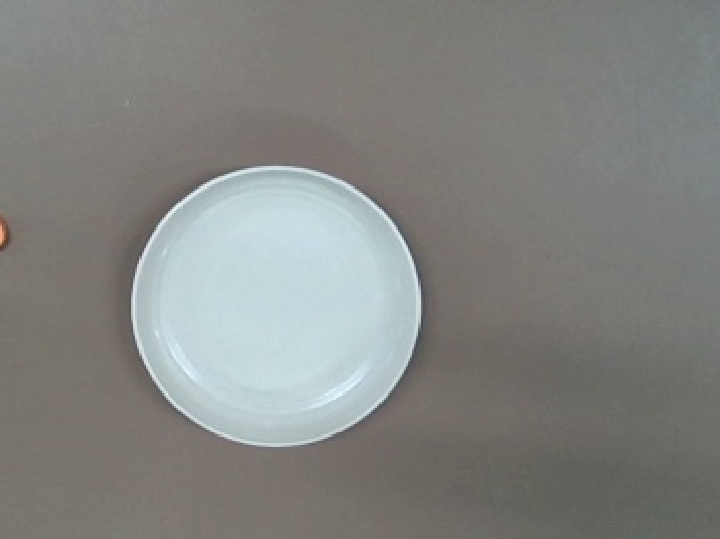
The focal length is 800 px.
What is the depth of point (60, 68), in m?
0.542
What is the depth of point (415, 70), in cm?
53.5
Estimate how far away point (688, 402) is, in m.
0.574
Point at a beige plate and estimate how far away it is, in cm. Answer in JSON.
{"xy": [275, 308], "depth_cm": 56.5}
